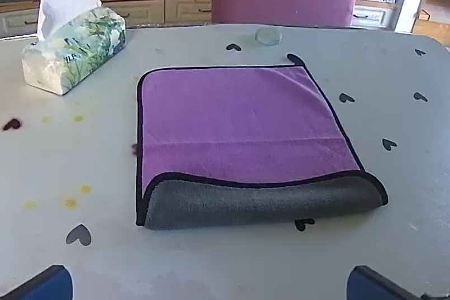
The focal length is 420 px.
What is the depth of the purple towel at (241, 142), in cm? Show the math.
Real size ≈ 30.0 cm
Edge pixels: (136, 143), (350, 141)
Size in the image = √((350 - 136)² + (143 - 141)²) = 214 px
Depth = focal length × real size / size in the image = 420 × 30.0 / 214 = 58.9 cm
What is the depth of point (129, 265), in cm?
42.0
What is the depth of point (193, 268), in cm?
42.4
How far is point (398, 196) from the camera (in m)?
0.509
